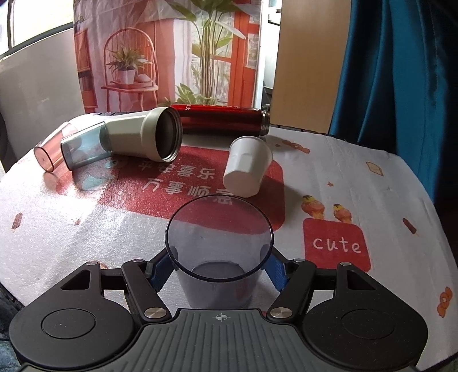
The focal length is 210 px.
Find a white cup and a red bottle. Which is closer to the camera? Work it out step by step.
White cup: pixel (250, 155), depth ≈ 26.8 cm
Red bottle: pixel (199, 119), depth ≈ 38.8 cm
Compare the depths: 26.8 < 38.8
Answer: white cup
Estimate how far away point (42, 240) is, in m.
0.209
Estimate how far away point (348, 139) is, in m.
0.500
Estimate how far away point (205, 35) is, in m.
0.671
